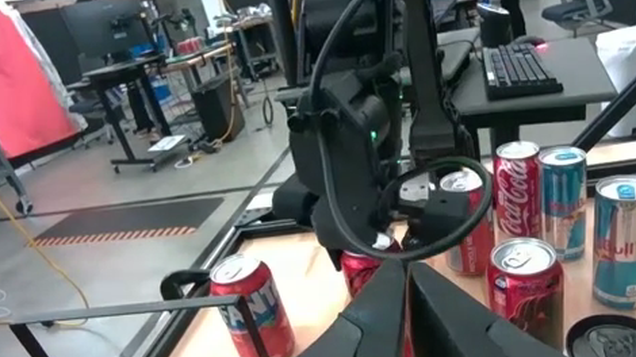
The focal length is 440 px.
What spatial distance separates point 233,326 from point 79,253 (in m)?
3.040

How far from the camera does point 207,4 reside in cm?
540.1

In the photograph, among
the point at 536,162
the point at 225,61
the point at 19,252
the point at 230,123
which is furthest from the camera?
the point at 225,61

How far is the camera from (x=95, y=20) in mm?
4030

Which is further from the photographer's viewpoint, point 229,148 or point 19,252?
point 229,148

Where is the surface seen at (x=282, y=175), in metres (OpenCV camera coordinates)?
(-0.276, -0.023, 3.581)

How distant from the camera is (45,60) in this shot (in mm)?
5233

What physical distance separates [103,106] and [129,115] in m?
0.782

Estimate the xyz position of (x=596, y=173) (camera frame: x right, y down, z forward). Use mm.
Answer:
(449, -9, 663)

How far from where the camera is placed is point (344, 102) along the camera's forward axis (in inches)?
11.38

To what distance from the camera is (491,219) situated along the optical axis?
1.716ft

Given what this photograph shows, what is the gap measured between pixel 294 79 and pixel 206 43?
4606 millimetres

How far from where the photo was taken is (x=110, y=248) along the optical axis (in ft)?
10.044

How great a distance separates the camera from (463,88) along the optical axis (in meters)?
1.098

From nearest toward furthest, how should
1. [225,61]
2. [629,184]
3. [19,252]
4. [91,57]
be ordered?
1. [629,184]
2. [19,252]
3. [91,57]
4. [225,61]

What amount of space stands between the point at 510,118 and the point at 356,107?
0.743 m

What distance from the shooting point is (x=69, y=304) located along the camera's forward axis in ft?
8.190

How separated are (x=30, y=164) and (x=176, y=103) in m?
1.876

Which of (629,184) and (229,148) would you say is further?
(229,148)

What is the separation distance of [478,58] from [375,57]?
112.2cm

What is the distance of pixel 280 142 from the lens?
169.65 inches

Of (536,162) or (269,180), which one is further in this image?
(269,180)

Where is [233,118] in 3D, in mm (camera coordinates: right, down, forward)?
(-922, -662, 5049)
